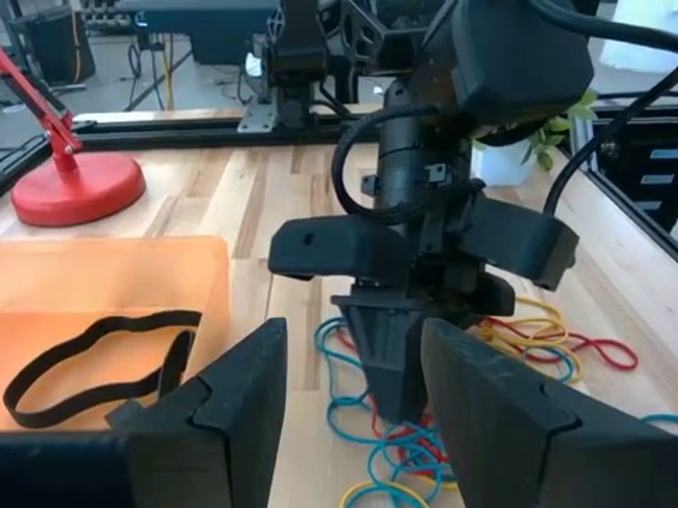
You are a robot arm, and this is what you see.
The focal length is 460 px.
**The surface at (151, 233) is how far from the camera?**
About 46.9 centimeters from the camera.

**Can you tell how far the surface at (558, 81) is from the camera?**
Approximately 19.9 centimeters.

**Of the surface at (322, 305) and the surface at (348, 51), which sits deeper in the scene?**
Probably the surface at (322, 305).

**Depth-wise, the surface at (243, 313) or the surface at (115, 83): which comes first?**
The surface at (243, 313), by the look of it.

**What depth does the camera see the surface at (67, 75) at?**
Estimated at 386.5 centimeters.

